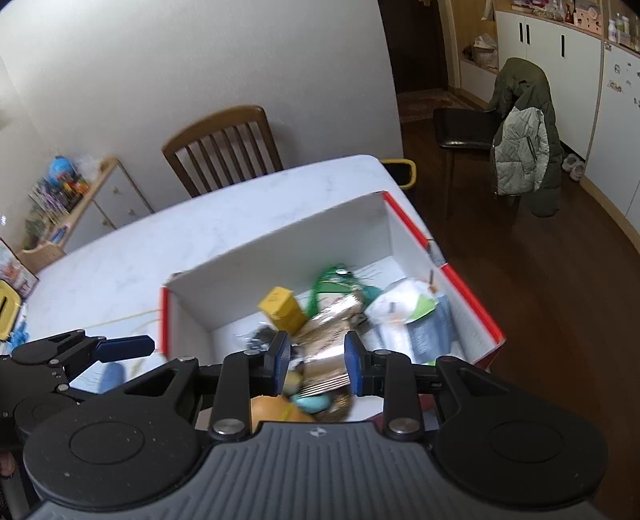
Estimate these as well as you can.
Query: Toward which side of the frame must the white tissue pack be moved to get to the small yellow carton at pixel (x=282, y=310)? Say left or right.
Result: left
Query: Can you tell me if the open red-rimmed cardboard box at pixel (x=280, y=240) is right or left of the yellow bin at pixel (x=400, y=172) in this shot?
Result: left
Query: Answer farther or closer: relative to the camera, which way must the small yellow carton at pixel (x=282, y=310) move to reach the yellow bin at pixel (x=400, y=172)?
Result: farther
